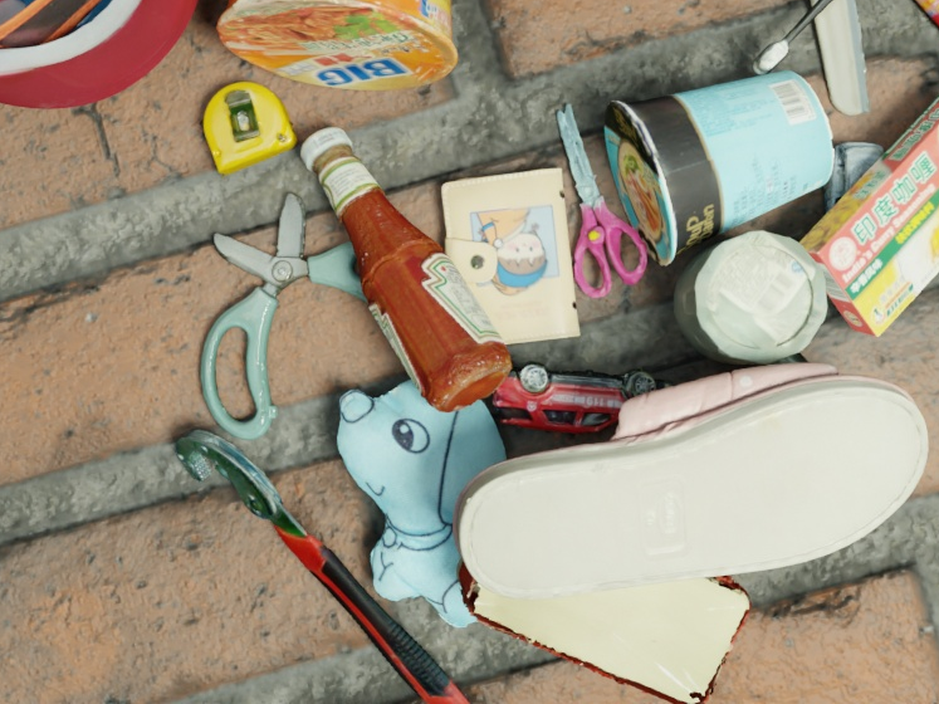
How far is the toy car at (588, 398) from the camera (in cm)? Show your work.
Edge pixels: (509, 375), (663, 387)
Real size across the line of sight ≈ 10.1 cm
Size in the image = √((663 − 509)² + (387 − 375)²) = 154 px
Focal length ≈ 1150 px
Depth = focal length × real size / size in the image = 1150 × 10.1 / 154 = 75.4 cm
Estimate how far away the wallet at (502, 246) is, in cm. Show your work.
Edge pixels: (502, 173), (521, 344)
Real size across the line of sight ≈ 11.5 cm
Size in the image = √((521 − 502)² + (344 − 173)²) = 172 px
Depth = focal length × real size / size in the image = 1150 × 11.5 / 172 = 76.9 cm
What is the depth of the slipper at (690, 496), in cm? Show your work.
Edge pixels: (454, 529), (927, 436)
Real size across the line of sight ≈ 27.4 cm
Size in the image = √((927 − 454)² + (529 − 436)²) = 482 px
Depth = focal length × real size / size in the image = 1150 × 27.4 / 482 = 65.4 cm
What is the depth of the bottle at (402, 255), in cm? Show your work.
Edge pixels: (314, 132), (483, 399)
Real size across the line of sight ≈ 20.3 cm
Size in the image = √((483 − 314)² + (399 − 132)²) = 316 px
Depth = focal length × real size / size in the image = 1150 × 20.3 / 316 = 73.9 cm
